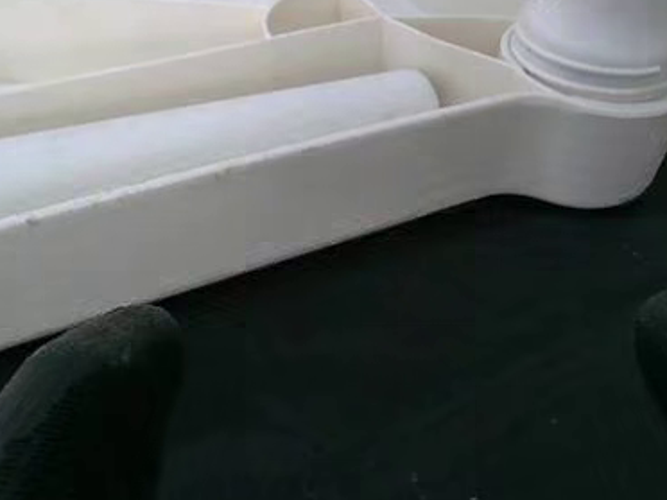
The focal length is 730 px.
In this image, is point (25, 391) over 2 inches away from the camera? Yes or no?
Yes
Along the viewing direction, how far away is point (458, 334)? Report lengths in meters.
0.186 meters
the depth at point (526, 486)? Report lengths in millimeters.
157 millimeters
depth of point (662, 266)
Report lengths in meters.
0.202 meters
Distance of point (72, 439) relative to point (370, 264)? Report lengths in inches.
5.4 inches
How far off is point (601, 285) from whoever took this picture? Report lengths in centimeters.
19.7 centimeters
